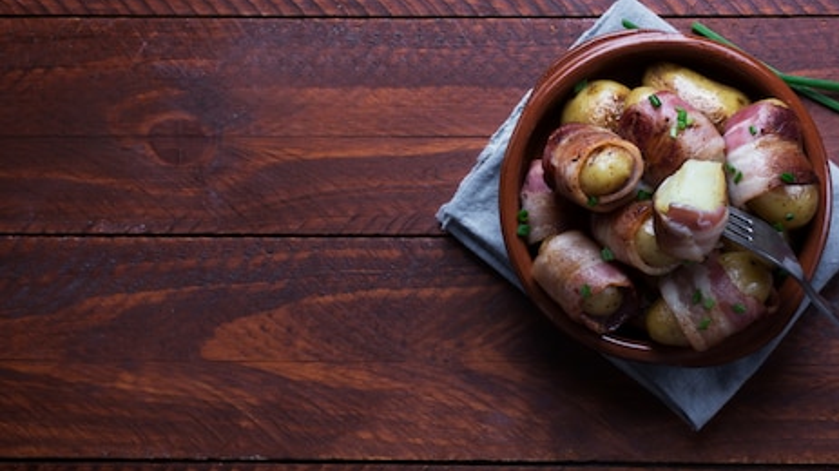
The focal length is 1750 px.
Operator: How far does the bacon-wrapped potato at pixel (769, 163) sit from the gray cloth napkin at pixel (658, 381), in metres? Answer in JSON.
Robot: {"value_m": 0.142}
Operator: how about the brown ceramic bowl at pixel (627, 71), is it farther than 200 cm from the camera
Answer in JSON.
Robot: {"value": false}
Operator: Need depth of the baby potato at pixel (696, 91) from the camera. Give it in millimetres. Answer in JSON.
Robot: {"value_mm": 814}
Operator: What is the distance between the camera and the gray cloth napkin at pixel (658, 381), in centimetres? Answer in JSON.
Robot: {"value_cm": 86.0}
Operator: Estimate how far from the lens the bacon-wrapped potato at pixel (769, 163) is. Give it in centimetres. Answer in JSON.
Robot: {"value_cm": 77.3}
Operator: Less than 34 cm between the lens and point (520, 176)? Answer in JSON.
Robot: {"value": false}
